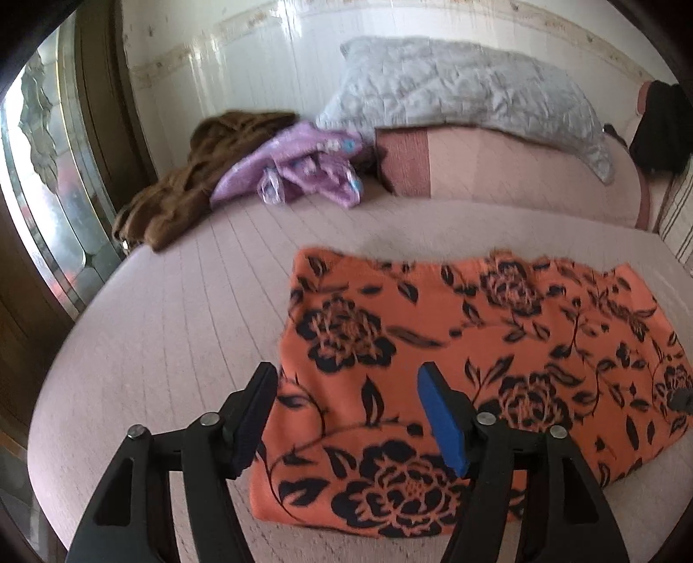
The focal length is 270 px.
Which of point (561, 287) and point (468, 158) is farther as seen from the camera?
point (468, 158)

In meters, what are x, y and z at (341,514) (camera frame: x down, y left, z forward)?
(0.112, 0.002, 0.104)

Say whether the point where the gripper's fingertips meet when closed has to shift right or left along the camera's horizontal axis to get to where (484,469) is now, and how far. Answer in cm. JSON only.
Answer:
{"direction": "right", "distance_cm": 3.7}

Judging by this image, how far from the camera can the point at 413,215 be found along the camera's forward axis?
15.62 inches

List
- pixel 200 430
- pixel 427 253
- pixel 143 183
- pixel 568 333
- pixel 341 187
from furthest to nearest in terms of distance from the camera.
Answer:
pixel 143 183 > pixel 341 187 > pixel 427 253 > pixel 568 333 > pixel 200 430

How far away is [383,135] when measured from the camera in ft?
1.505

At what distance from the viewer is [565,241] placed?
12.49 inches

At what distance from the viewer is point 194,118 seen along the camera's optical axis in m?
0.665

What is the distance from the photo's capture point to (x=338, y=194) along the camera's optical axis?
1.355 feet

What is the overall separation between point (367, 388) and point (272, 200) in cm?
36.3

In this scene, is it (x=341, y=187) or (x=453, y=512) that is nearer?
(x=453, y=512)

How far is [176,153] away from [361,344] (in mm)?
1062

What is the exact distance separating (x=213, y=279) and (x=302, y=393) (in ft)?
0.766

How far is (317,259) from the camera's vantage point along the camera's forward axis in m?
0.240

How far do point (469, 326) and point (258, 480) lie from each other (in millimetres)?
190

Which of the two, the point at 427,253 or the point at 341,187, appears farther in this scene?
the point at 341,187

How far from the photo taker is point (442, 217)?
386 mm

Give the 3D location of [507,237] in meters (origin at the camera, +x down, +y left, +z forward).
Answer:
(-0.087, -0.237, 0.330)

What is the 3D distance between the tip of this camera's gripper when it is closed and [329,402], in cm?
4.1

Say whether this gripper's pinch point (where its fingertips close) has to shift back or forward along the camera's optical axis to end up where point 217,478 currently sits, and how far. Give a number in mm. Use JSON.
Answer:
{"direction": "back", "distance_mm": 81}

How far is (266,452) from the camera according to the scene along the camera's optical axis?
0.435 ft

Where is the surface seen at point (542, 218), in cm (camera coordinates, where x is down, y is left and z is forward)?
(-14.5, -36.3, 37.6)

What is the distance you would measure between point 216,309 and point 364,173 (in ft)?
1.353

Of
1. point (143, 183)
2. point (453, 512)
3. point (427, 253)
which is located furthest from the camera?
point (143, 183)

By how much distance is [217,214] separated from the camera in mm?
458

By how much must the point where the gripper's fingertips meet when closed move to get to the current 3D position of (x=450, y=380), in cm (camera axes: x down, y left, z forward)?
(2.3, -7.4, 4.0)

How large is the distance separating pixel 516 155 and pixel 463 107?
149mm
